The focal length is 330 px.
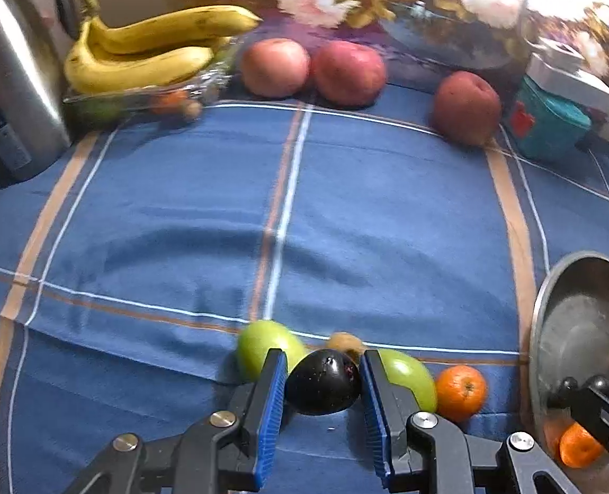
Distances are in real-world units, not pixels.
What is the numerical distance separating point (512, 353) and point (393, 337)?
9.6 cm

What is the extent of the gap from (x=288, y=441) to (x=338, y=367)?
9.8cm

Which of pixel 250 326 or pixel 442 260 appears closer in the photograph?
pixel 250 326

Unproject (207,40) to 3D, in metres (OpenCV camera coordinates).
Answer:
(-0.097, -0.206, 0.266)

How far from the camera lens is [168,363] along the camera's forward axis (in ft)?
0.605

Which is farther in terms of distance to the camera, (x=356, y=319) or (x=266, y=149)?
(x=266, y=149)

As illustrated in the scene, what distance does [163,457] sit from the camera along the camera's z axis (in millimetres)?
64

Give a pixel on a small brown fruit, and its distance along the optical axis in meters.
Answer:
(347, 341), 0.180 meters

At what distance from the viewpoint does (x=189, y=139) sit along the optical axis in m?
0.280

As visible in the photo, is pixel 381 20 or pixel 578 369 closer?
pixel 578 369

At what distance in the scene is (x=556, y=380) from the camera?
0.186 m

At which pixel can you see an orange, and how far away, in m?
(460, 392), 0.160 m

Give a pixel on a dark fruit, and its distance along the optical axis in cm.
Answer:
(324, 383), 10.2 cm

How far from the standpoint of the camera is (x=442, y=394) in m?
0.165

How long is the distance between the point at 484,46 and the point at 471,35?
0.022 meters

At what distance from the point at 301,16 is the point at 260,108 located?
4.89 inches

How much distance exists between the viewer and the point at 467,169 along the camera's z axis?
0.278 m

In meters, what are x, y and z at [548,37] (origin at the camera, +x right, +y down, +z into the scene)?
(0.278, -0.255, 0.238)

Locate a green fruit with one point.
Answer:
(261, 347)

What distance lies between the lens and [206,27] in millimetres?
245

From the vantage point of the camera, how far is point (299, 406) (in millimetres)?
106
